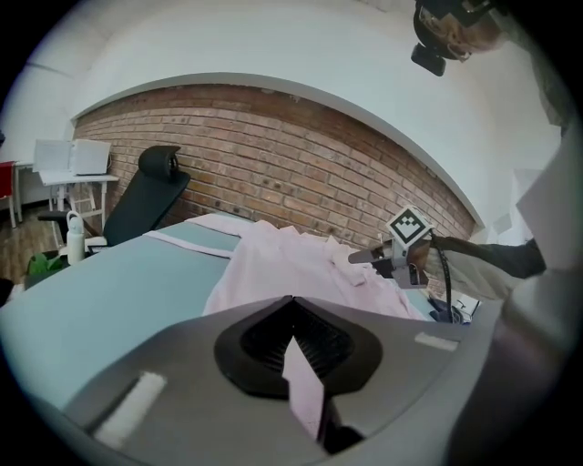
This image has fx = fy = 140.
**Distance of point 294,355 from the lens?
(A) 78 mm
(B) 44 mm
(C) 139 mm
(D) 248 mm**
C

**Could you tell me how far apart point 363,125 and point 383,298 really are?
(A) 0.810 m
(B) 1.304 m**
A

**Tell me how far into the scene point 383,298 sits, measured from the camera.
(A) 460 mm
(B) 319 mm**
B

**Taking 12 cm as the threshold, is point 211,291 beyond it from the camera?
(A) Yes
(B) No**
A

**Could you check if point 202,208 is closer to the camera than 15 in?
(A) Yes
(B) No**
B

